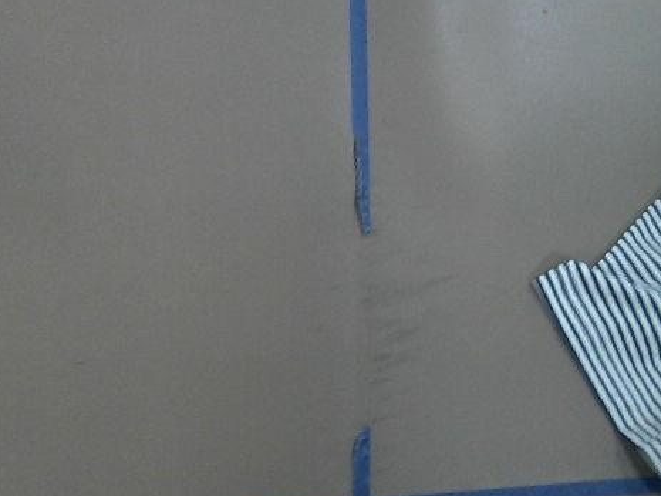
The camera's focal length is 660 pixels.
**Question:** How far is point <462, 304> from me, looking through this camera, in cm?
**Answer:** 29.7 cm.

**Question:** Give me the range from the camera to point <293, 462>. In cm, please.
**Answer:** 27.6 cm.

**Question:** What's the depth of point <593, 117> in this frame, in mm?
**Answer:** 322 mm.

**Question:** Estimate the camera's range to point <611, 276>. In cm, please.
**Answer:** 30.6 cm.

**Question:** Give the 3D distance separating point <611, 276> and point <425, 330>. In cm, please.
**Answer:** 9.4 cm.

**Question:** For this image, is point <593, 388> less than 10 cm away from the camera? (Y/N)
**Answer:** N.

